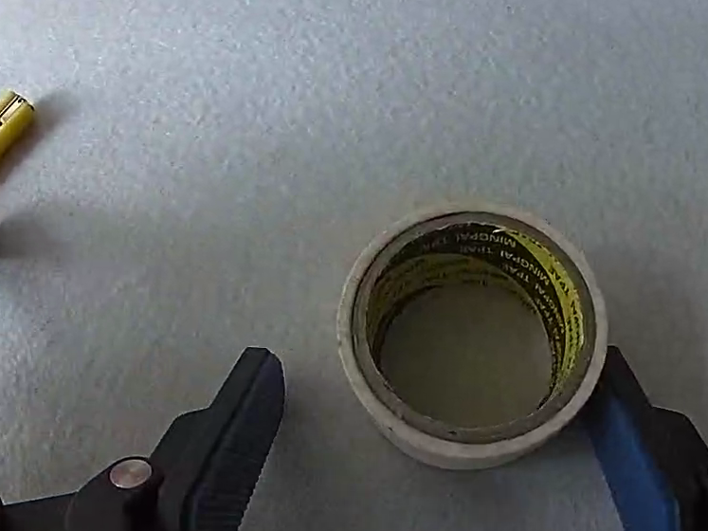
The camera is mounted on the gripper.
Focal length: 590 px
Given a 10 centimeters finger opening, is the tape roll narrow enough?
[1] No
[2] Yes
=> 2
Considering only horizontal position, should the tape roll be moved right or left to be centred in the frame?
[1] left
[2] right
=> 1
